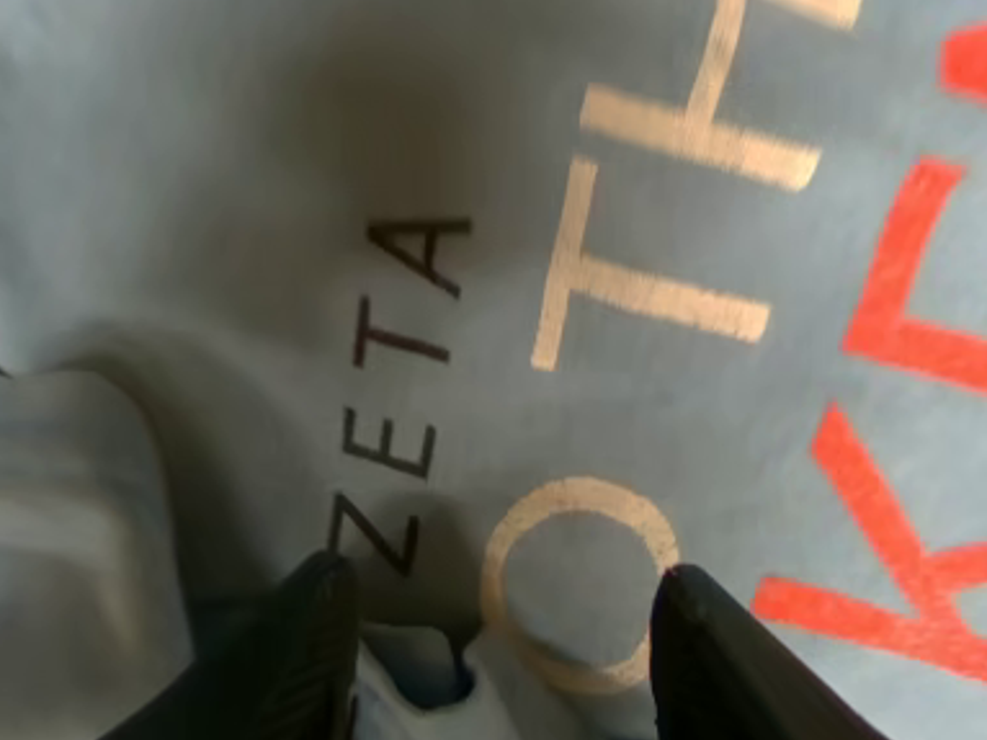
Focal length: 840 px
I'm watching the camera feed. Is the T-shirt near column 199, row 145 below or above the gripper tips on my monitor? above
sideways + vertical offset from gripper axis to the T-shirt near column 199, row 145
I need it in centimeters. 4.3 centimetres to the left, 4.0 centimetres up
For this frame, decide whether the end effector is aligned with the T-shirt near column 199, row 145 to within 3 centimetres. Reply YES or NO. NO
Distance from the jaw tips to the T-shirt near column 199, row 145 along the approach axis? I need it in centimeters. about 4.4 centimetres
